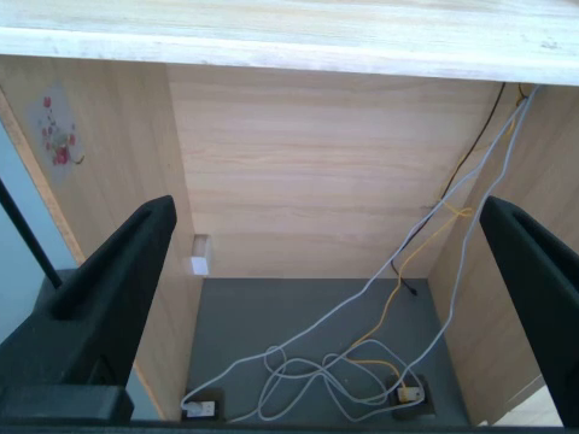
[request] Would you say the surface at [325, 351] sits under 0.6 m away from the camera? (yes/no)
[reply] no
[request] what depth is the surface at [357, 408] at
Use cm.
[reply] About 111.6 cm from the camera.
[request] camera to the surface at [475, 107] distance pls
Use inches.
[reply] 37.0 in from the camera.
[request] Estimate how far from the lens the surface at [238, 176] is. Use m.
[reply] Depth: 1.062 m.
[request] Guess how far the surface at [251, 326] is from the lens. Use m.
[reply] The camera is 1.269 m from the surface at [251, 326].
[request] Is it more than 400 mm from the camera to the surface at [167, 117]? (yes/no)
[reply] yes
